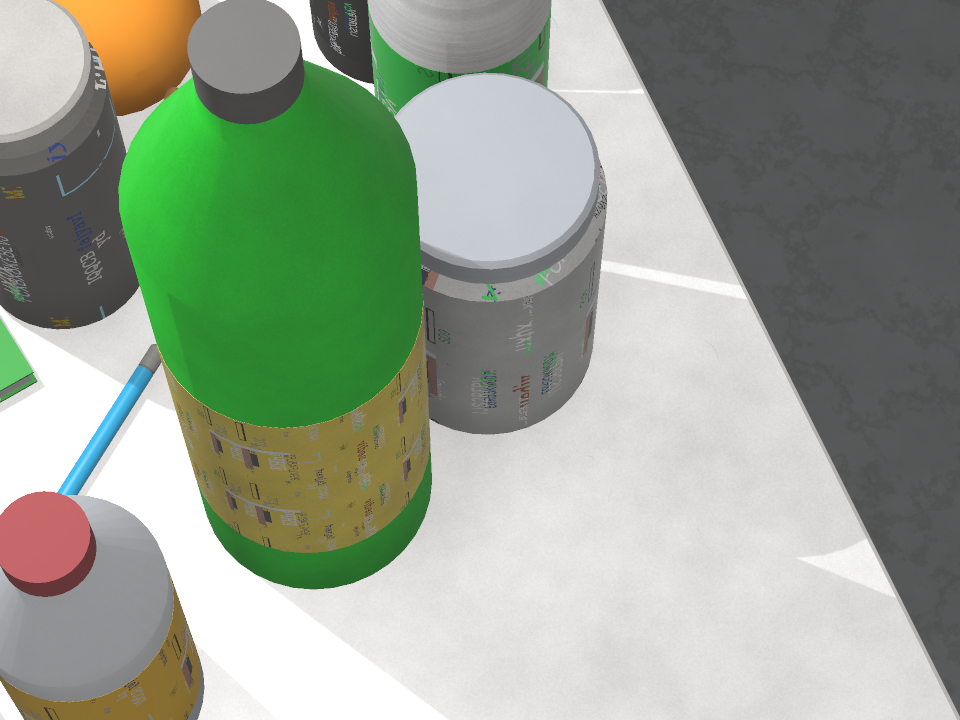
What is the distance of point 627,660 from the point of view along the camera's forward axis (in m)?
0.889

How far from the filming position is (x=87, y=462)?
915 mm

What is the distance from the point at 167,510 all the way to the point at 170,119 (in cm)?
27.1

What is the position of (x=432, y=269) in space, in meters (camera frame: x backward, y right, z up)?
(-0.811, -0.016, 0.031)

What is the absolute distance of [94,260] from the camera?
2.951 ft

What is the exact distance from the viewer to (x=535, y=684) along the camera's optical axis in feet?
2.905

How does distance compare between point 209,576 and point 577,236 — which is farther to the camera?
point 209,576

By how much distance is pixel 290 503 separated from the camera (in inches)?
32.28

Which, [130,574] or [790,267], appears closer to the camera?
[130,574]

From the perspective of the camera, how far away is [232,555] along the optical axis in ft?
2.967

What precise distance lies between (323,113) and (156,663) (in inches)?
8.74

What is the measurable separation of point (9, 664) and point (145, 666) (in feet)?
0.148

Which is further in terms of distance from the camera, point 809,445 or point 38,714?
point 809,445

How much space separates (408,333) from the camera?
0.756 metres

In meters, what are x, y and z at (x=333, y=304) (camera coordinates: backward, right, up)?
(-0.691, -0.042, 0.016)

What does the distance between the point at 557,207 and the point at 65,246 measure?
0.632ft

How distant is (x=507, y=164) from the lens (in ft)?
2.671
